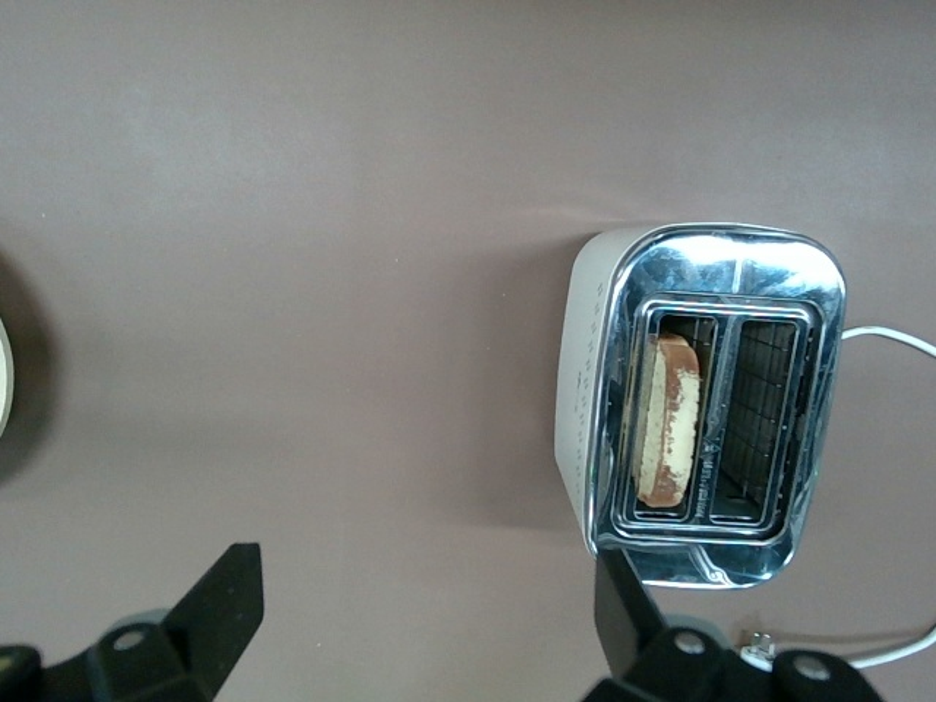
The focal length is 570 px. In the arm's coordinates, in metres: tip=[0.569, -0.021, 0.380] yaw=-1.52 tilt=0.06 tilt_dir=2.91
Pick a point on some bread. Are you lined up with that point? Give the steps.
Bread: pixel (664, 457)
Spot straight below the gripper: (463, 346)
Gap right in the image ≈ 0.120 m
Gap up in the image ≈ -0.029 m
Image right, in the arm's axes = (cos(yaw), sin(yaw)) = (cos(-1.52), sin(-1.52)) = (0.051, -0.999)
Image up, in the arm's axes = (-sin(yaw), cos(yaw)) = (0.999, 0.051)
Move = gap right × image right + gap up × image up = 0.120 × (0.051, -0.999) + (-0.029) × (0.999, 0.051) = (-0.023, -0.121) m
Goal = tip + move = (0.569, -0.021) + (-0.023, -0.121) = (0.546, -0.142) m
Distance to move = √((-0.023)² + (-0.121)²) = 0.123 m
Lined up (within 0.02 m)? 0.123 ≥ 0.02, so no
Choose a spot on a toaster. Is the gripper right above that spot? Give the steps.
Toaster: pixel (749, 296)
Spot straight below the gripper: (463, 346)
Gap right in the image ≈ 0.182 m
Gap up in the image ≈ 0.059 m
Image right, in the arm's axes = (cos(yaw), sin(yaw)) = (cos(-1.52), sin(-1.52)) = (0.051, -0.999)
Image up, in the arm's axes = (-sin(yaw), cos(yaw)) = (0.999, 0.051)
Move = gap right × image right + gap up × image up = 0.182 × (0.051, -0.999) + 0.059 × (0.999, 0.051) = (0.068, -0.179) m
Goal = tip + move = (0.569, -0.021) + (0.068, -0.179) = (0.637, -0.200) m
Distance to move = √(0.068² + (-0.179)²) = 0.191 m
Lined up (within 0.02 m)? 0.191 ≥ 0.02, so no
